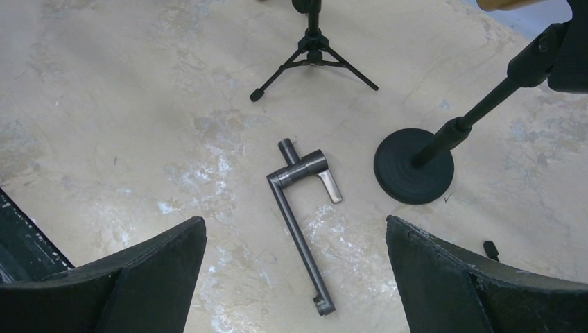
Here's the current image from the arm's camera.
**What is the true 3D distance from point <31, 41> to point <118, 281>?**
Just about 64.6 cm.

**Could you tell me how far apart point <67, 165> and point <376, 309> really are?**
About 49.2 cm apart.

**Estimate how far from the lens point <50, 130> is.**
Approximately 46.6 cm.

**Which is the closer of the two, point <455, 123> or point <31, 41>?**
Point <455, 123> is nearer the lens.

**Please report the distance between the lens and point <67, 165>.**
Estimated at 45.1 cm.

**Distance of point <118, 281> from the lens?**
7.5 cm from the camera.

